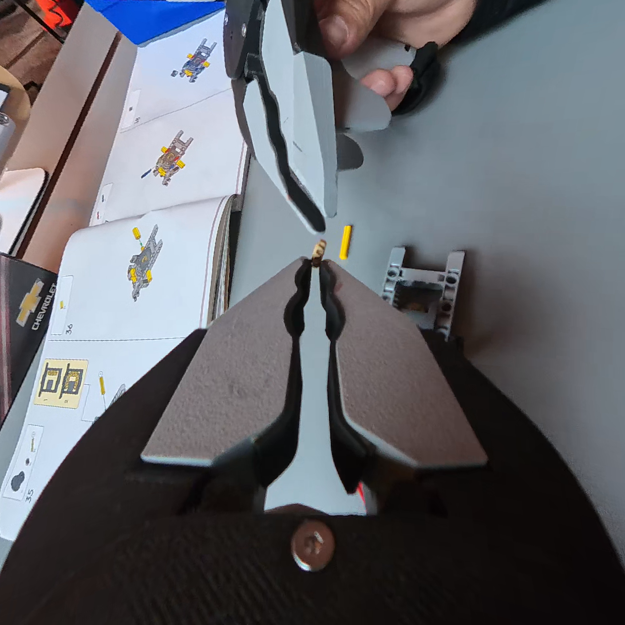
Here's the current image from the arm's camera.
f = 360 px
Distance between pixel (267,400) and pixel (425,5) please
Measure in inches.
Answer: 9 in.
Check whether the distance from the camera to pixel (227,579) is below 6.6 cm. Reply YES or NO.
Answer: YES.
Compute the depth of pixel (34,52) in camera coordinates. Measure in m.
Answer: 2.57 m.
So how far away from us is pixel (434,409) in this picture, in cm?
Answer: 7 cm.
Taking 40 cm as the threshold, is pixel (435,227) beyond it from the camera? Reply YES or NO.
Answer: NO.
